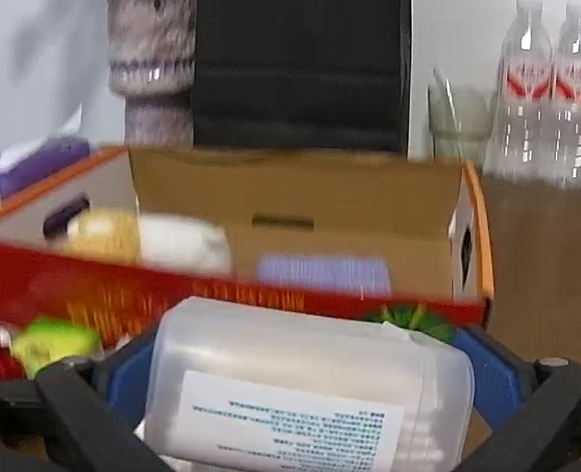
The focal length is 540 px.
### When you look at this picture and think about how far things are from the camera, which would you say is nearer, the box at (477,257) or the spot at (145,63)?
the box at (477,257)

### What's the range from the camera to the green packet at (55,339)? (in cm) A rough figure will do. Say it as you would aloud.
thirty centimetres

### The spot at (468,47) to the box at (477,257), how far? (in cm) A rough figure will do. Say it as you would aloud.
forty-three centimetres

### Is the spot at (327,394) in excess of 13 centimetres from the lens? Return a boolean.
false

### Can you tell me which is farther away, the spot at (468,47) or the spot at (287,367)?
the spot at (468,47)

